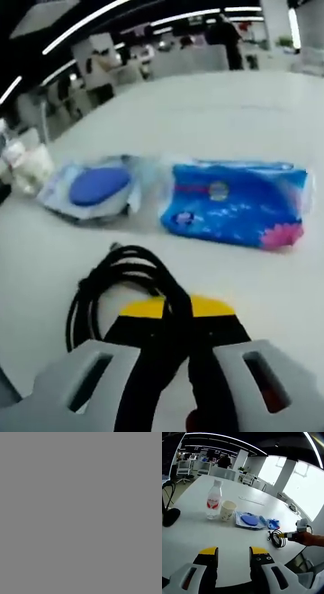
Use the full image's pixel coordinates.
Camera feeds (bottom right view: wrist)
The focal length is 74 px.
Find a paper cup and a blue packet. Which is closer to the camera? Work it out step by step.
Paper cup: pixel (227, 510), depth ≈ 29.4 cm
Blue packet: pixel (273, 523), depth ≈ 47.2 cm
Compare the depths: 29.4 < 47.2
Closer to the camera: paper cup
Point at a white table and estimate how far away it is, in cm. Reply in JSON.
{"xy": [190, 533], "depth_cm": 23.1}
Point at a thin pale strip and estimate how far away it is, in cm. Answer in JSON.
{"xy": [251, 500], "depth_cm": 66.4}
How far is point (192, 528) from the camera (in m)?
0.251
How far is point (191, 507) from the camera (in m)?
0.334
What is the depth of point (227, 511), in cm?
29.8
